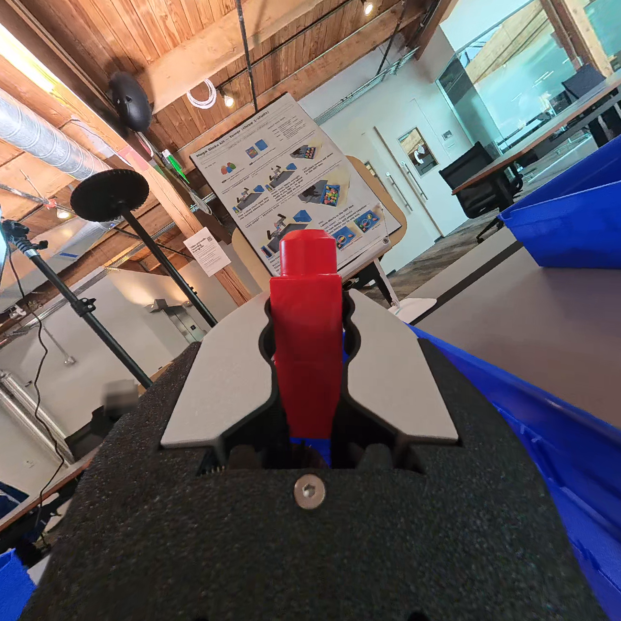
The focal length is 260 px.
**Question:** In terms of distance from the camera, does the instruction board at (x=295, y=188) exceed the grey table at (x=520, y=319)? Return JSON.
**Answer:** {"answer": true}

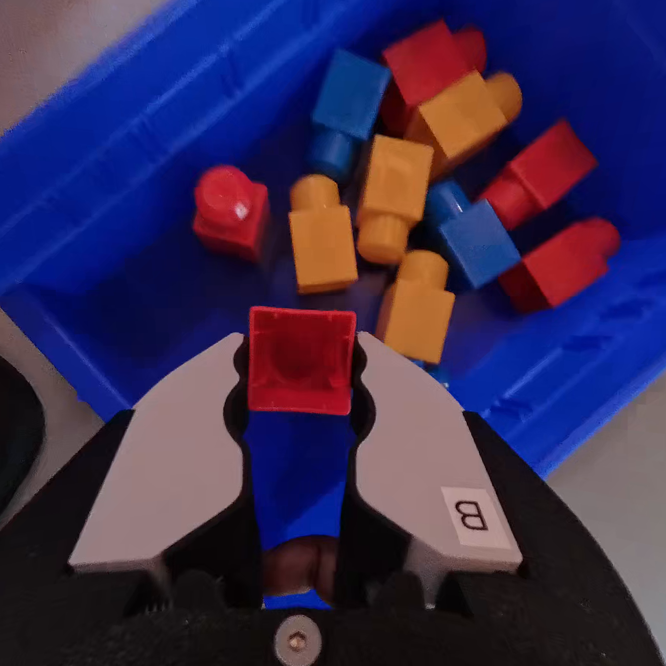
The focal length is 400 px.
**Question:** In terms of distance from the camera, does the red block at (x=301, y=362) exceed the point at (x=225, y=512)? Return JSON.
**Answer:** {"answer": true}

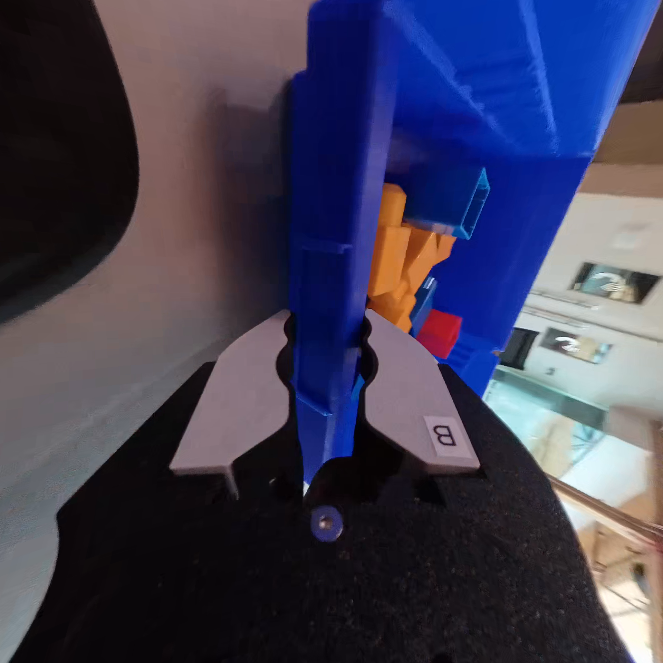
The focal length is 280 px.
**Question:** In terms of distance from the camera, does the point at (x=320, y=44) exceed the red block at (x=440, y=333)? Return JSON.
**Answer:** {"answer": false}

